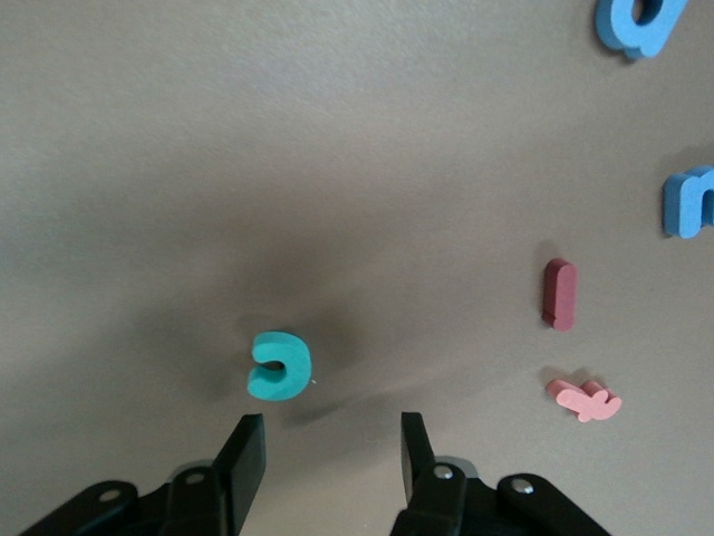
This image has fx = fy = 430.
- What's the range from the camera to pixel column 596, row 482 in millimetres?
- 215 mm
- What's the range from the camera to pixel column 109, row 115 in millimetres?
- 123 mm
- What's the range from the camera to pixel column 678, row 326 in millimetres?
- 188 mm
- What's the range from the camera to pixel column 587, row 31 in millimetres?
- 137 mm
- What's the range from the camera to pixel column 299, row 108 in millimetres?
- 131 mm
